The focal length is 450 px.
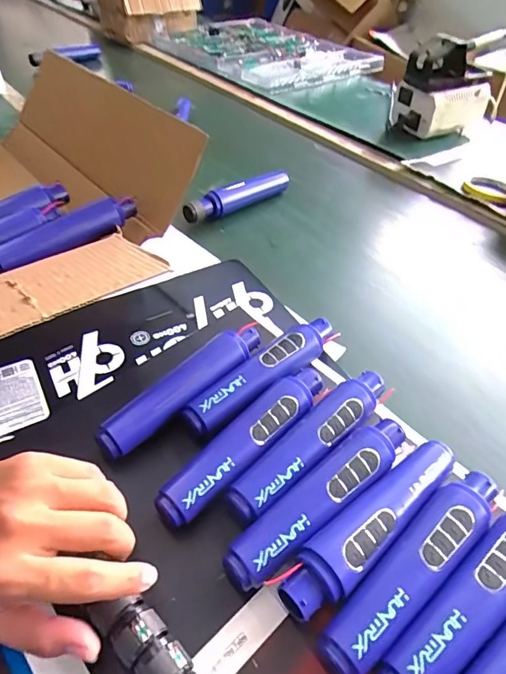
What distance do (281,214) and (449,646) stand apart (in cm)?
56.4

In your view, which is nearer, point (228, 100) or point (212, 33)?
point (228, 100)

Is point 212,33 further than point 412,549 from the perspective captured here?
Yes

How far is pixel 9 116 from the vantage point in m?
0.979

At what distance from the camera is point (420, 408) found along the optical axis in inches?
18.63

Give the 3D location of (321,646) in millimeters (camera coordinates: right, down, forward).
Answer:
(41, 187, 271)

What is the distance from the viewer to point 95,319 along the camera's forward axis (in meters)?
0.498

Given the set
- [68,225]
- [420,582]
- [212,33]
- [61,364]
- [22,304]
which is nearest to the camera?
[420,582]

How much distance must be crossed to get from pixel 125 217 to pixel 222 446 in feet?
1.079

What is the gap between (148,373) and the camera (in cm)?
43.9

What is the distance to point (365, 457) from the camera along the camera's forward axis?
34.6cm

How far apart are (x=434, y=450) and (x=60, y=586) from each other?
0.281 metres

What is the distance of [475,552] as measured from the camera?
30.6 centimetres

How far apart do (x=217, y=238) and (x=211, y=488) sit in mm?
392

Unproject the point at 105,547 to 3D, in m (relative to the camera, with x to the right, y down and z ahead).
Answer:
(-0.086, 0.122, 0.260)

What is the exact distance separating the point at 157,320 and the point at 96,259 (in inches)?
3.59

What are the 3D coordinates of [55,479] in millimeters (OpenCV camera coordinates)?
(-119, 86, 270)

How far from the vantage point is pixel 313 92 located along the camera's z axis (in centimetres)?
111.9

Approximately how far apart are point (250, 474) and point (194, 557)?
0.070m

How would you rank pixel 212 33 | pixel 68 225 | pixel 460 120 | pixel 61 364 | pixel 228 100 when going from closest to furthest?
pixel 61 364 → pixel 68 225 → pixel 460 120 → pixel 228 100 → pixel 212 33

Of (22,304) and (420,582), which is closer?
(420,582)

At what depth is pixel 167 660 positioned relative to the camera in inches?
10.14

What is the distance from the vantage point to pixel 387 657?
0.267 metres
